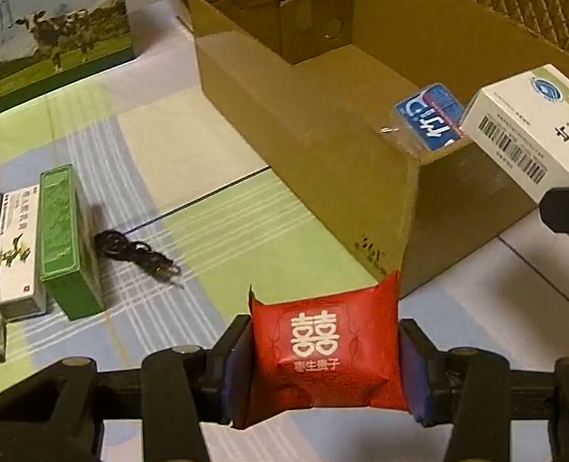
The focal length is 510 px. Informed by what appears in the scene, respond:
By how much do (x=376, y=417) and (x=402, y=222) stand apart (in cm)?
12.2

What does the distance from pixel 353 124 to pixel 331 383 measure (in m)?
0.195

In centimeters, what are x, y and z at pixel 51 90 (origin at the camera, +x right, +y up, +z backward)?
(-29.6, 17.2, -57.2)

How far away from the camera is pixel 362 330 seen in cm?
13.9

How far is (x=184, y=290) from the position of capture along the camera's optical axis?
374 mm

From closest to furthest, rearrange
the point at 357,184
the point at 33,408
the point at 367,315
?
1. the point at 33,408
2. the point at 367,315
3. the point at 357,184

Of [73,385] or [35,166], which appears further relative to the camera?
[35,166]

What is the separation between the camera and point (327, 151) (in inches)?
13.61

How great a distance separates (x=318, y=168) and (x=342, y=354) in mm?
245

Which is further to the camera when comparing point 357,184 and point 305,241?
point 305,241

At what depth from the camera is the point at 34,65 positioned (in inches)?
21.20

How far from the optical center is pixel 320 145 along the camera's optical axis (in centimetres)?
35.0

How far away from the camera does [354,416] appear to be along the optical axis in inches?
11.75

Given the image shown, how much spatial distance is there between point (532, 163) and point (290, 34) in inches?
16.38

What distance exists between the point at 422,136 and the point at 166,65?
1.183 ft

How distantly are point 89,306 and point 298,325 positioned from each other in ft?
0.843

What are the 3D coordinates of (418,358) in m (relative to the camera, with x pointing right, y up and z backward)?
(0.031, -0.030, -0.114)

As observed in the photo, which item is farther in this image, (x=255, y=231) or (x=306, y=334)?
(x=255, y=231)

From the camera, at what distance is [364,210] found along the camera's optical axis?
335 mm

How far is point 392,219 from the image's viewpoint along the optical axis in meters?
0.308

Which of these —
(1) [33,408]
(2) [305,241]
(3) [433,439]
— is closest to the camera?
(1) [33,408]

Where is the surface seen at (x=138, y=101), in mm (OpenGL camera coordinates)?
(-167, 144, -546)

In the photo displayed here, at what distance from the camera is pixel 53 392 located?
0.292 feet
